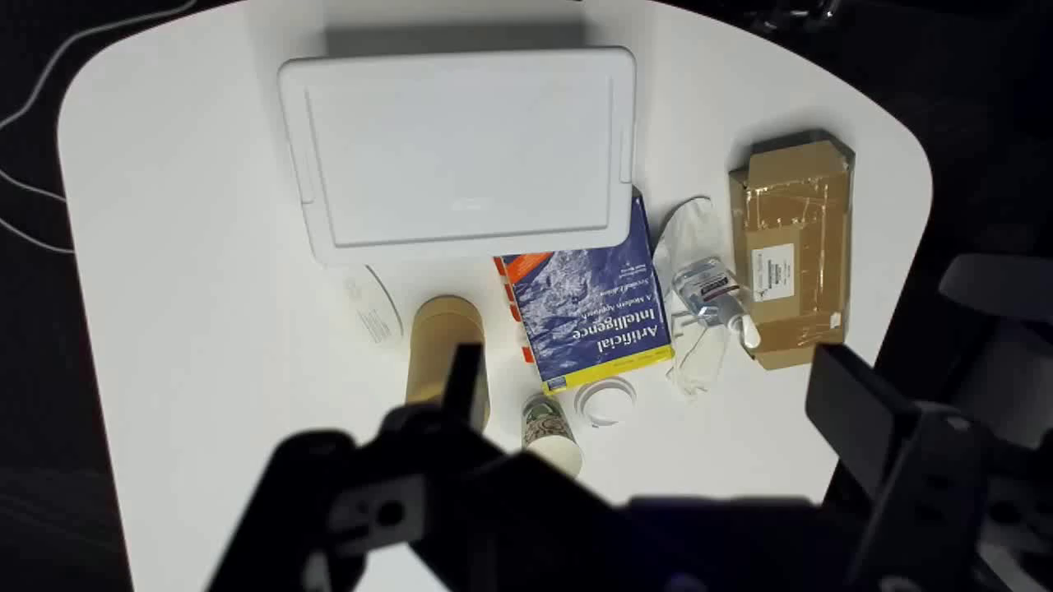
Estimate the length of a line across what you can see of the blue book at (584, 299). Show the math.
True size: about 18.6 cm
Endpoints: (516, 320), (656, 277)
Size in pixels = sqrt((656 - 516)^2 + (320 - 277)^2) = 146 px
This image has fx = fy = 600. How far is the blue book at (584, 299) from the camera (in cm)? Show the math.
Distance from the camera = focal length * true size / size in pixels = 600 * 18.6 / 146 = 76.4 cm
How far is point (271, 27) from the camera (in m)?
0.628
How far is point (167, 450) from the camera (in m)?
0.854
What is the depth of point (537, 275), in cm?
74.1
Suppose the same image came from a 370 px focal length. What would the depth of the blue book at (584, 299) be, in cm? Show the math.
Distance from the camera = focal length * true size / size in pixels = 370 * 18.6 / 146 = 47.1 cm
